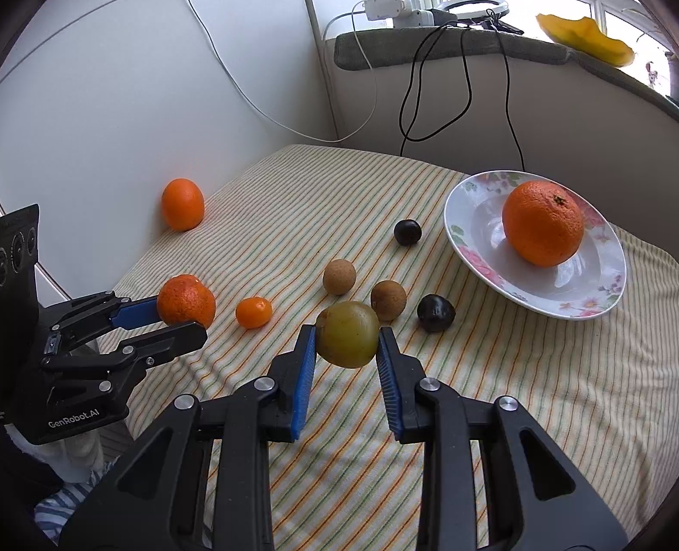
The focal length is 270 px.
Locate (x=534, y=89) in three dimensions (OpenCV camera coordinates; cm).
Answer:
(28.5, -26.9, 23.2)

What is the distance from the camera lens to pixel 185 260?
277 mm

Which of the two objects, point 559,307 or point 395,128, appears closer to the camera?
point 559,307

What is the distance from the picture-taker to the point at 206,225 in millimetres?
327

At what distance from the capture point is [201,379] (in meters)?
0.171

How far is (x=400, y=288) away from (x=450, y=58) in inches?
14.91

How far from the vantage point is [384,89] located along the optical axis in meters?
0.390

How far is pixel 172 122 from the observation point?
0.917 ft

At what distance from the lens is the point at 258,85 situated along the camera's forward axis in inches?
13.98

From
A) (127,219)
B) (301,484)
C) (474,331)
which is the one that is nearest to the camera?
(301,484)

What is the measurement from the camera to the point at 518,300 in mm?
133

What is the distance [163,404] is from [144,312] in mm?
81

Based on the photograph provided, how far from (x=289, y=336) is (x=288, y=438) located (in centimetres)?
12.3

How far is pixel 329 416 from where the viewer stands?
0.145 meters

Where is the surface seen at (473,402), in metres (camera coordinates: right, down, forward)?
(0.043, 0.042, 0.071)

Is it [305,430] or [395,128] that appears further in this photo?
[395,128]

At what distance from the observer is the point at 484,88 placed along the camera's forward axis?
0.283 m

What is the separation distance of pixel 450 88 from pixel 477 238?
0.299 metres

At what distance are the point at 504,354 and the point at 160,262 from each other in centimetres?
37.5

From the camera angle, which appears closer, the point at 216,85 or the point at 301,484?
the point at 301,484

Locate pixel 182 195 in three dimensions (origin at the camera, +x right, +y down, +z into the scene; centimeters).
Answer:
(-21.2, -10.6, 29.9)

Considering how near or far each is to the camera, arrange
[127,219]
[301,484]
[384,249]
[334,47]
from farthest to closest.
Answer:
[334,47]
[127,219]
[384,249]
[301,484]

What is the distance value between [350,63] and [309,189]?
0.990 ft
